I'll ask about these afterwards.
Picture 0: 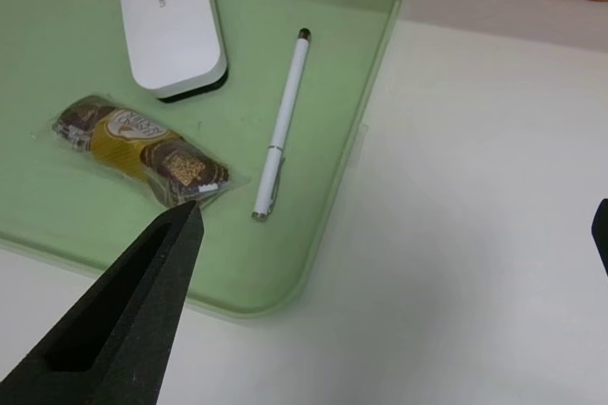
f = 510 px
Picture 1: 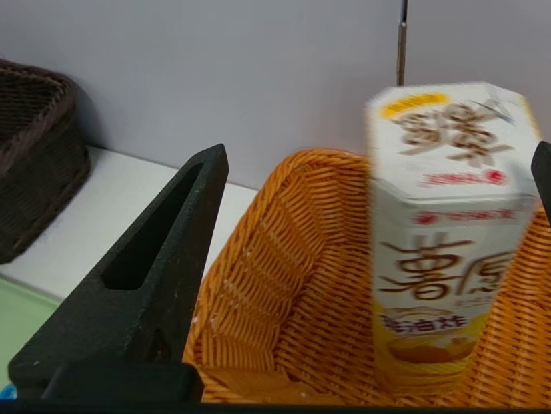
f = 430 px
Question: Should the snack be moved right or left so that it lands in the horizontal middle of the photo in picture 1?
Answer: left

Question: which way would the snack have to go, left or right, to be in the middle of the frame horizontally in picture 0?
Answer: right

